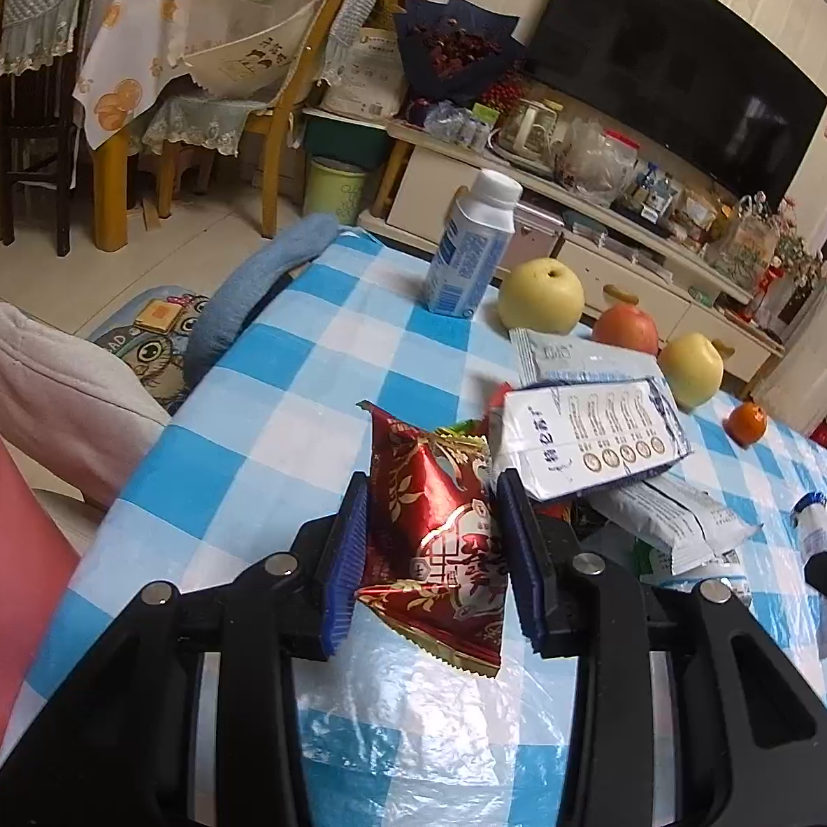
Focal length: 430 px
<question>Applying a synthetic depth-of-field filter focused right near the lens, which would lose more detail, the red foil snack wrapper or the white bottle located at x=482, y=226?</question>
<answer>the white bottle</answer>
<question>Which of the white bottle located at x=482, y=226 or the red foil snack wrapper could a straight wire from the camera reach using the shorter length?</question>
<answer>the red foil snack wrapper</answer>
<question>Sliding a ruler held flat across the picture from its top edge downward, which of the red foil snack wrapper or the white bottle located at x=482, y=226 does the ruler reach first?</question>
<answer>the white bottle</answer>
